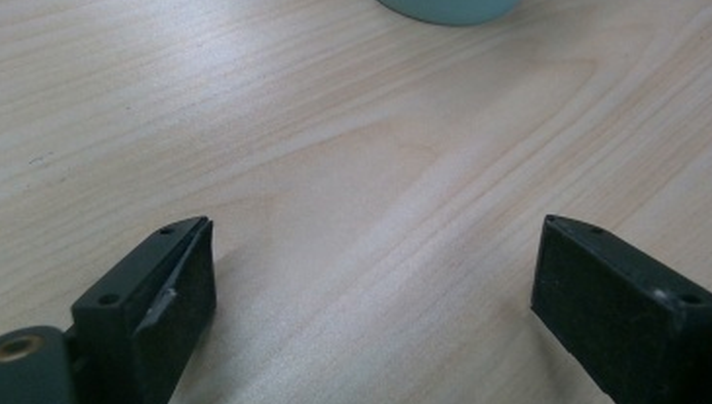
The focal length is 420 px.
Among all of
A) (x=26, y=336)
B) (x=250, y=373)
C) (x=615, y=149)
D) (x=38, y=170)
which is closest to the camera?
(x=26, y=336)

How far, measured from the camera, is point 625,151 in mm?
143

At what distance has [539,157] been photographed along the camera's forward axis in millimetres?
138

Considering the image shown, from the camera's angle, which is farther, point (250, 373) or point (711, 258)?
point (711, 258)

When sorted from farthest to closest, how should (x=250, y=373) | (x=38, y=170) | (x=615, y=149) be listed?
(x=615, y=149), (x=38, y=170), (x=250, y=373)

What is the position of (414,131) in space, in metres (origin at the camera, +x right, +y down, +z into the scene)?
(0.018, -0.022, 0.138)

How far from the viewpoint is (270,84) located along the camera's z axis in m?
0.142

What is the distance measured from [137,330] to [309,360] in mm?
46

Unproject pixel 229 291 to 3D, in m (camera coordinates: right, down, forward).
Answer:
(-0.032, 0.022, 0.104)

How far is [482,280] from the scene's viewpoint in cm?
11.3

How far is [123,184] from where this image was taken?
0.116m

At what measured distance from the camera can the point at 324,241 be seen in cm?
11.4

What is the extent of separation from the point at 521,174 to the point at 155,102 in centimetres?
11.8

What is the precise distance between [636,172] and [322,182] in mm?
100

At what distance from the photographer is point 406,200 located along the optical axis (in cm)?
12.4

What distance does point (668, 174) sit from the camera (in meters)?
0.140

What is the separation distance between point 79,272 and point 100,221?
15 millimetres

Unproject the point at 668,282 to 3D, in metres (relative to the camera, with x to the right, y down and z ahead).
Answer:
(0.049, 0.013, 0.068)

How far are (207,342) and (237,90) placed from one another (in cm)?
8.2

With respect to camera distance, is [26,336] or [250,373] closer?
[26,336]

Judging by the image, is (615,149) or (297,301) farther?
(615,149)

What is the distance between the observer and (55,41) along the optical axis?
14.2cm

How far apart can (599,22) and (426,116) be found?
0.098 meters
